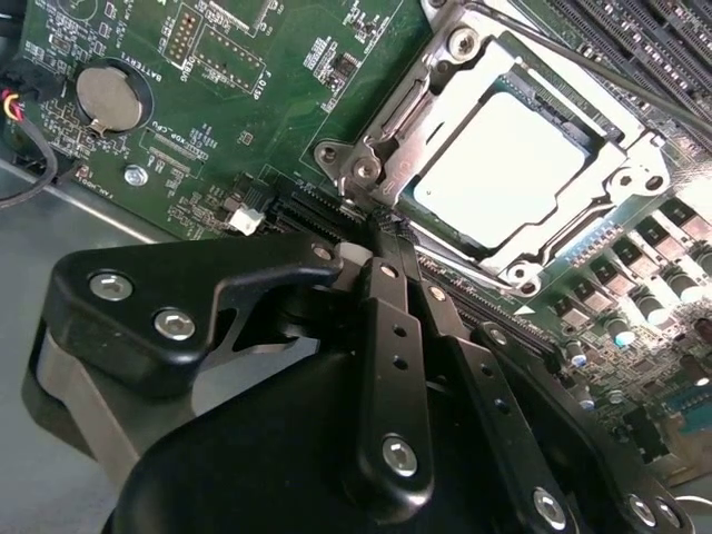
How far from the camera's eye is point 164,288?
7.7cm

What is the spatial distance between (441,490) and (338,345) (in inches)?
1.60

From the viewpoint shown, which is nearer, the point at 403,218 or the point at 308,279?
the point at 308,279

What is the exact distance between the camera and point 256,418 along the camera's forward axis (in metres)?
0.067

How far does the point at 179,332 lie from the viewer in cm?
7.0

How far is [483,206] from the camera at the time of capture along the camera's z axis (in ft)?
0.483

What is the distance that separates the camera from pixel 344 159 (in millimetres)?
148

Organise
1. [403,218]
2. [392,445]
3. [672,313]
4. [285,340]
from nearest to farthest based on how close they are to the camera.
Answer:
[392,445] < [285,340] < [403,218] < [672,313]

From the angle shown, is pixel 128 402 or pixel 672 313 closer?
pixel 128 402

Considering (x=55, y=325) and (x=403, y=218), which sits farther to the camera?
(x=403, y=218)

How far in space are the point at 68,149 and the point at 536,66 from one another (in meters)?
0.156

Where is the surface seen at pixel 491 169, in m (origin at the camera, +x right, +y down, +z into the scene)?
(0.043, -0.030, 0.139)

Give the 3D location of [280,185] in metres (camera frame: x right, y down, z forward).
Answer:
(-0.025, -0.027, 0.150)

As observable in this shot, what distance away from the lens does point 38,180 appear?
13.8cm

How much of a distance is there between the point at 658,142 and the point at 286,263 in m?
0.119

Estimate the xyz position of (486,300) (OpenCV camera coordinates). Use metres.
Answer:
(0.054, 0.015, 0.180)

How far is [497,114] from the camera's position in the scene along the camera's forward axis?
0.424 feet

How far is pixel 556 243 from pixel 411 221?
2.09 inches

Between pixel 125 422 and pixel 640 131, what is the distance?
157 millimetres

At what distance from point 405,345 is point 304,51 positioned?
9.3cm

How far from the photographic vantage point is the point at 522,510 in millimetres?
62

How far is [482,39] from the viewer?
0.396 ft

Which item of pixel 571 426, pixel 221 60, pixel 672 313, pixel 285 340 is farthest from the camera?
pixel 672 313
